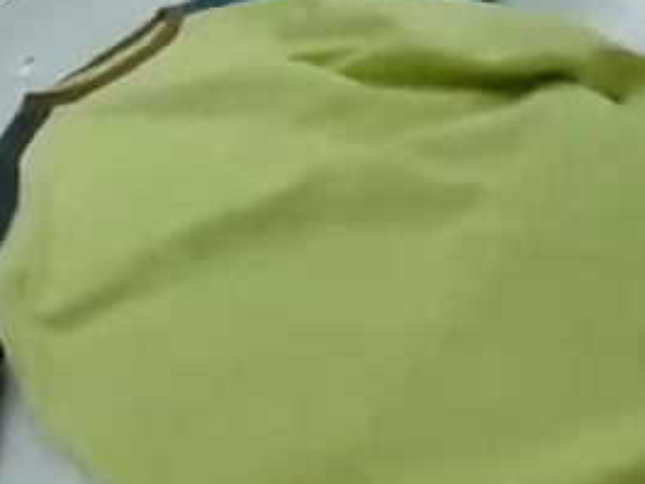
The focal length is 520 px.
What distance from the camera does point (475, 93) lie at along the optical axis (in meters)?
0.233

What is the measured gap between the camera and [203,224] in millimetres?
204

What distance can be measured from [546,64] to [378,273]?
0.133m

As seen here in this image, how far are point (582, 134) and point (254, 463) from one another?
17.6 cm

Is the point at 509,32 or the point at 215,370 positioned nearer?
the point at 215,370

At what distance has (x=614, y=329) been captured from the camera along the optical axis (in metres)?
0.141

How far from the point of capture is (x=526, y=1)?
1.050 feet

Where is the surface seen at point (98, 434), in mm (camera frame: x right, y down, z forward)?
(-77, 58, 152)

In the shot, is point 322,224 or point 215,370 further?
point 322,224

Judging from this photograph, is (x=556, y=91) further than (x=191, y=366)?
Yes

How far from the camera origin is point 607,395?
127mm

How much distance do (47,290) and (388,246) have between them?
0.480 feet

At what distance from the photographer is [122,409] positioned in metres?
0.156

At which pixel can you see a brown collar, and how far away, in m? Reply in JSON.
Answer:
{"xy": [115, 66], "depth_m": 0.327}

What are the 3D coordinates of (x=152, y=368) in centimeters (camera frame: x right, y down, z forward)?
(-5.9, 4.0, 16.4)

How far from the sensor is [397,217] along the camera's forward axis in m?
0.187

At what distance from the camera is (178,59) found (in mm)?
313

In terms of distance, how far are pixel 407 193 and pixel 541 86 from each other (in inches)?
3.55

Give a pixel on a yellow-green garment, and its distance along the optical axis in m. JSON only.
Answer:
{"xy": [395, 273], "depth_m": 0.170}
